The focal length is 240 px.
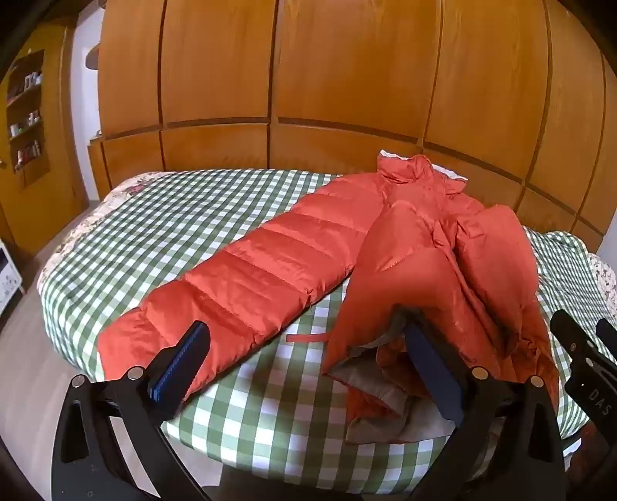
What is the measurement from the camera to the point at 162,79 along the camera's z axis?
1.651ft

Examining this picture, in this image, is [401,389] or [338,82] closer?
[401,389]

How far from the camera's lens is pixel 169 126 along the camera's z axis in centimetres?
60.8

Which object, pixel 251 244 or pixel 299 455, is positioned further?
pixel 251 244

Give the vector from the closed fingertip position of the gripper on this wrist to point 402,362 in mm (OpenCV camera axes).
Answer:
(61, 32, 4)

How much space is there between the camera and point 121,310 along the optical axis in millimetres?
233

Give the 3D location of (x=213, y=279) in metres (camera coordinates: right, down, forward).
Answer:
(-0.110, 0.023, 0.261)

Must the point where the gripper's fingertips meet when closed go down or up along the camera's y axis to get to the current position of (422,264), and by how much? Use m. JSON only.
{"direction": "up", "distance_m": 0.031}

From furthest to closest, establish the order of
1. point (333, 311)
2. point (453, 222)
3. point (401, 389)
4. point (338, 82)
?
point (338, 82) → point (333, 311) → point (453, 222) → point (401, 389)

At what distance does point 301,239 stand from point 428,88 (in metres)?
0.541

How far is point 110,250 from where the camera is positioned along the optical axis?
0.316 meters

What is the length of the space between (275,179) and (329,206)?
8.78 inches

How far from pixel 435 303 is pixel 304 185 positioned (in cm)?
47.9

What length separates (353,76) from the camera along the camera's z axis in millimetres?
472

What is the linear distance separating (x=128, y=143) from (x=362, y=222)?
2.965 feet

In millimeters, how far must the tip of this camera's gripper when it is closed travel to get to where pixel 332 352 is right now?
42

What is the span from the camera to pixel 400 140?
55.3cm

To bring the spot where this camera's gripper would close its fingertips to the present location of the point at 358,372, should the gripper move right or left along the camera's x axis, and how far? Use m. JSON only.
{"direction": "right", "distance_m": 0.034}

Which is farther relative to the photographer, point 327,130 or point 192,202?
point 327,130

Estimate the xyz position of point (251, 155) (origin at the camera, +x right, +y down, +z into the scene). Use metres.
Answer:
(-0.167, -0.306, 0.646)

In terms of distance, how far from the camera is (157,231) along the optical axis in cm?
36.7

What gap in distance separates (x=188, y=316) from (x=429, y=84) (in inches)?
27.89

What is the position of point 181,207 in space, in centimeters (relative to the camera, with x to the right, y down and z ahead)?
(-26.1, -10.6, 43.5)

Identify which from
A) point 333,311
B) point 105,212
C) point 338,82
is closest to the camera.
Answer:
point 333,311

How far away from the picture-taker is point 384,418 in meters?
0.141

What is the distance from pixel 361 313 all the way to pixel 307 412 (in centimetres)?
11.8

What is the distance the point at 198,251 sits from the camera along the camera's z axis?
33.6 centimetres
